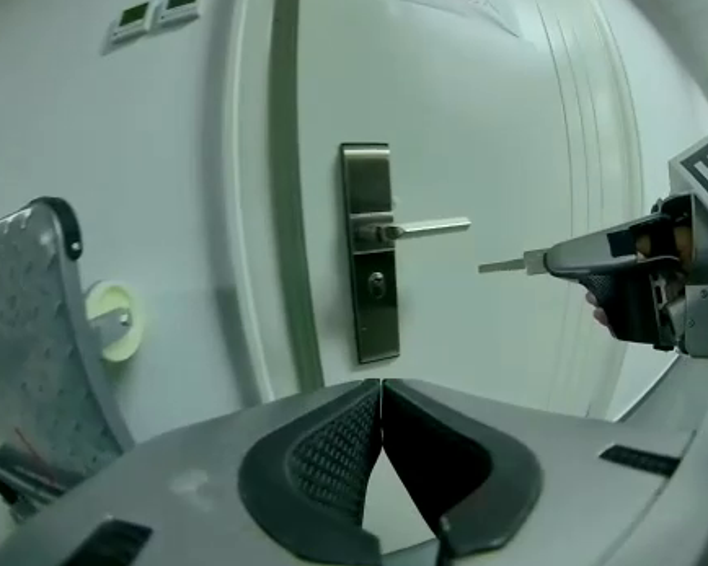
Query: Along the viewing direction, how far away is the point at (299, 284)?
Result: about 35.9 centimetres
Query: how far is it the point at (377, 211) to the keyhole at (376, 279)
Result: about 9.8 centimetres
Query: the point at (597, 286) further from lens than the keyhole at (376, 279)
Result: no
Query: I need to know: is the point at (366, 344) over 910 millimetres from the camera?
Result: no
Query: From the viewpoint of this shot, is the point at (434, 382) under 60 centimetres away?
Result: yes
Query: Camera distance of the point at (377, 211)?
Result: about 33.3 centimetres
